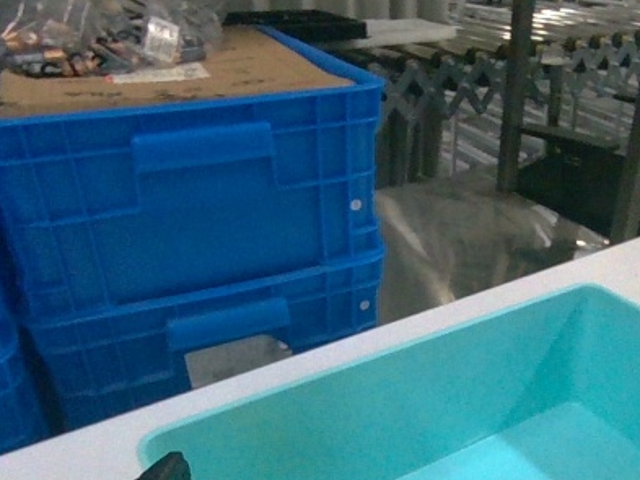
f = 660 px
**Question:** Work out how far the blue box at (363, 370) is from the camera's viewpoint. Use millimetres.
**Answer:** 378

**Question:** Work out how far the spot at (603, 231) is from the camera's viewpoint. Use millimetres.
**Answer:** 1365

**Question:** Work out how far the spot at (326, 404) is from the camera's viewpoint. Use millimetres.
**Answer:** 374

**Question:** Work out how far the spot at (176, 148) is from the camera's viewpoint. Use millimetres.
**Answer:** 521

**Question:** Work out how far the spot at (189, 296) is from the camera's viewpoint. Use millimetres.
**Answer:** 583

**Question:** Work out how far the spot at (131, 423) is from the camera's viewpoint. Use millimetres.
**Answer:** 503

